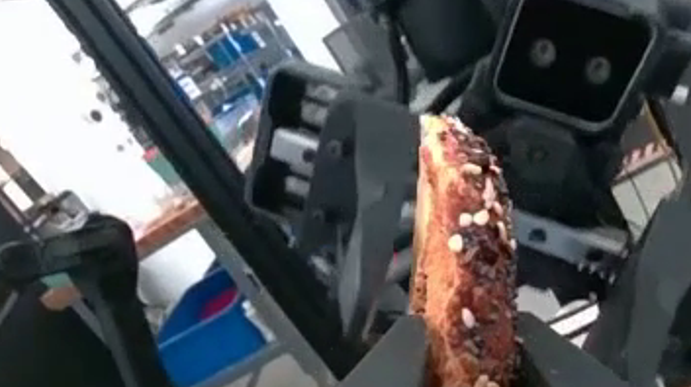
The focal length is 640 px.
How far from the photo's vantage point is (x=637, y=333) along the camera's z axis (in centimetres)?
15.3

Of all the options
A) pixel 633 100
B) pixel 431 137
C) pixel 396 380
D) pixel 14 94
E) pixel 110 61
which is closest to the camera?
pixel 396 380

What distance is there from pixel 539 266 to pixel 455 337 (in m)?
0.15

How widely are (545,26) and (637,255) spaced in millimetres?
77

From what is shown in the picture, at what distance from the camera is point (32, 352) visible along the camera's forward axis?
2.71 metres

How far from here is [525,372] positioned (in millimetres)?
86

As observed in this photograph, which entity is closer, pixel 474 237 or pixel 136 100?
pixel 474 237

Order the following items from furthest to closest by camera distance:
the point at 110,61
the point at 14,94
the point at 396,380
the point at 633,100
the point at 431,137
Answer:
1. the point at 14,94
2. the point at 110,61
3. the point at 633,100
4. the point at 431,137
5. the point at 396,380

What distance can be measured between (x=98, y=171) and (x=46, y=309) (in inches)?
63.09

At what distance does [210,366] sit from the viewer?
272.1 centimetres

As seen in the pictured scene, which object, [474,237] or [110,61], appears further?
[110,61]

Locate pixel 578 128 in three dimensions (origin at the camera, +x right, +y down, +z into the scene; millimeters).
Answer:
(79, -22, 210)

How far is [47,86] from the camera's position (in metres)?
4.20

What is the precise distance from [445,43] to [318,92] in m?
0.07

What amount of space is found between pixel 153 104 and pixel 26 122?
13.176 feet

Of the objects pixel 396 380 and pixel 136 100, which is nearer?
pixel 396 380

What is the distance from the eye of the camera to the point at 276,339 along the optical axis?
2569 mm

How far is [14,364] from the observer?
2.65 meters

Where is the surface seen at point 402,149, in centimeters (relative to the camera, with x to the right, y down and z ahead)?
(1.8, -1.3, 19.6)

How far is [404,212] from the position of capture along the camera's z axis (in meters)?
0.18

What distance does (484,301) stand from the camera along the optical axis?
8.6cm

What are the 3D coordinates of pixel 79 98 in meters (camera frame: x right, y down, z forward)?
(-1.693, -0.599, 4.305)
